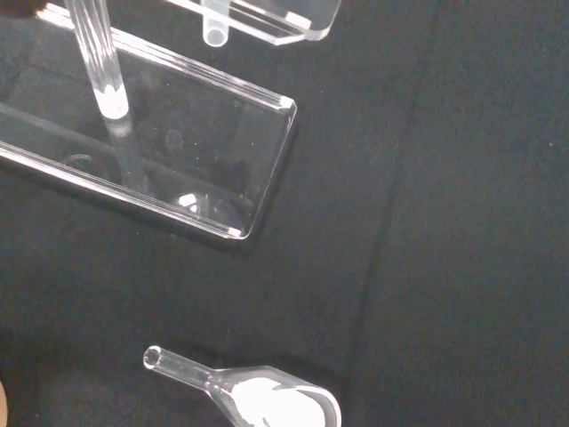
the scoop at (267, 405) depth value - 281 mm
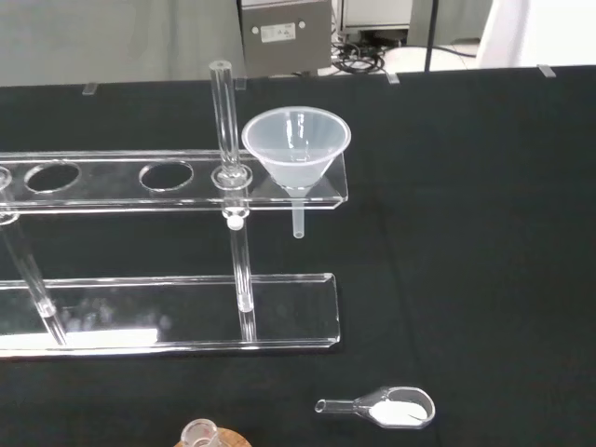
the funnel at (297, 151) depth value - 500 mm
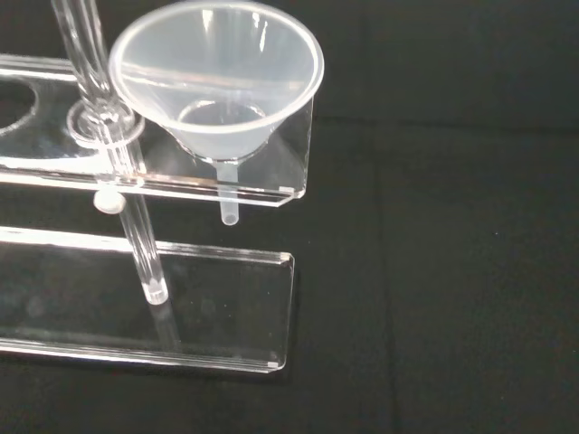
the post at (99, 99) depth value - 257 mm
